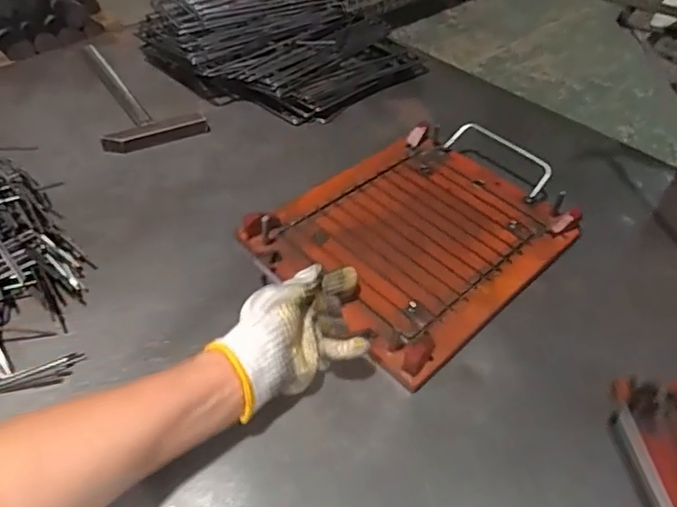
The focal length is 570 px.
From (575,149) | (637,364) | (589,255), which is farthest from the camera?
(575,149)

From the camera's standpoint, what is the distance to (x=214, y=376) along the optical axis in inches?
16.11

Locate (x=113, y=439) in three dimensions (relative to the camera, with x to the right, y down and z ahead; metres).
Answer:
(-0.144, 0.119, 0.363)

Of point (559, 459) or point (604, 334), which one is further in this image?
point (604, 334)

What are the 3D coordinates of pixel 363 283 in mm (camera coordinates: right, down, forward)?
(24, 30, 555)

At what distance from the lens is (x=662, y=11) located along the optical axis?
603mm

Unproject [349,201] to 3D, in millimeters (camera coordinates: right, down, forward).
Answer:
(12, -59, 640)

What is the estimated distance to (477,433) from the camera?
0.47 metres

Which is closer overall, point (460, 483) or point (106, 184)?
point (460, 483)

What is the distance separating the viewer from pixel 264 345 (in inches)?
16.85

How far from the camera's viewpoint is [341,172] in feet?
2.22

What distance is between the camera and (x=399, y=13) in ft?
8.43

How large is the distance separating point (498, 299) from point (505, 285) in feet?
0.07

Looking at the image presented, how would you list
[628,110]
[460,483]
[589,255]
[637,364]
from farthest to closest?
[628,110], [589,255], [637,364], [460,483]

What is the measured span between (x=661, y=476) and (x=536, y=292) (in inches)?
7.67

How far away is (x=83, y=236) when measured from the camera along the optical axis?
59.0cm

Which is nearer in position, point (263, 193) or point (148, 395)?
point (148, 395)

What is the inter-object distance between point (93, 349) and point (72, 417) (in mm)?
144

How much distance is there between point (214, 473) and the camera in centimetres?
43.0

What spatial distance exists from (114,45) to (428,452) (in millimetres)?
759

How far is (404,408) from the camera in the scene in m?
0.48

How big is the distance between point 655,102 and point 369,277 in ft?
6.84

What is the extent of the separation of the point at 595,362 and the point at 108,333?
44.4 centimetres
